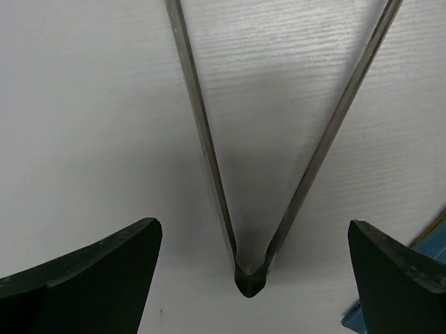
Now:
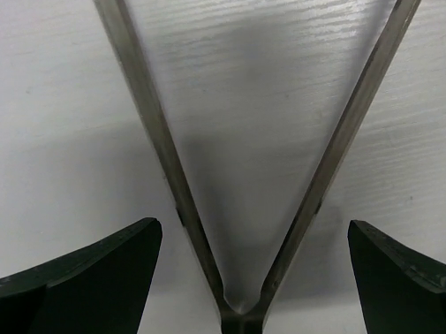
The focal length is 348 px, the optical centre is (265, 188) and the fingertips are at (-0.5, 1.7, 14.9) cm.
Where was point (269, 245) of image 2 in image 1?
[271, 221]
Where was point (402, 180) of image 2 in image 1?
[374, 170]
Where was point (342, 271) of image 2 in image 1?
[327, 243]
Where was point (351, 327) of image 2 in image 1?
[335, 292]
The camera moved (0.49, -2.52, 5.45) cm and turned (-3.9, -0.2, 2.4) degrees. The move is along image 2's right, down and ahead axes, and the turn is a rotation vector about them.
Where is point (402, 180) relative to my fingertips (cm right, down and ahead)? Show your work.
Same point in image 1: (374, 170)
Lens distortion: small
Without the rotation = (374, 170) rotated by (3.9, 0.2, -2.4) degrees = (375, 141)
Shift in y = 141 - 180 = -39 px
Pixels from centre = 141 - 188 = -47 px
Depth = (focal length * move down - pixels from centre * move ahead) / shift = (348 * (-2.52) - (-47) * 5.45) / (-39) = (-876.96 - (-256.15)) / (-39) = -620.81 / (-39) = 15.9 cm
Right of the camera = (x - centre x) * depth / focal length = (402 - 265) * 15.9 / 348 = 6.3 cm
Down from the camera = (y - centre y) * depth / focal length = (180 - 188) * 15.9 / 348 = -0.4 cm
Offset = (right, down, depth) - fingertips = (6.3, -0.4, 15.9) - (-0.5, 1.7, 14.9) = (6.8, -2.1, 1.0) cm
Is that point where the fingertips would close? no
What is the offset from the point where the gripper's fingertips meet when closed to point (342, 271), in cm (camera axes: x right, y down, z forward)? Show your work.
Same point in image 1: (327, 243)
Lens distortion: small
Without the rotation = (327, 243) rotated by (3.9, 0.2, -2.4) degrees = (329, 216)
Shift in y = 216 - 271 = -55 px
Pixels from centre = 216 - 188 = 28 px
Depth = (focal length * move down - pixels from centre * move ahead) / shift = (348 * (-2.52) - 28 * 5.45) / (-55) = (-876.96 - 152.6) / (-55) = -1029.56 / (-55) = 18.7 cm
Right of the camera = (x - centre x) * depth / focal length = (342 - 265) * 18.7 / 348 = 4.1 cm
Down from the camera = (y - centre y) * depth / focal length = (271 - 188) * 18.7 / 348 = 4.5 cm
Offset = (right, down, depth) - fingertips = (4.1, 4.5, 18.7) - (-0.5, 1.7, 14.9) = (4.6, 2.8, 3.8) cm
Is that point where the fingertips would close? no
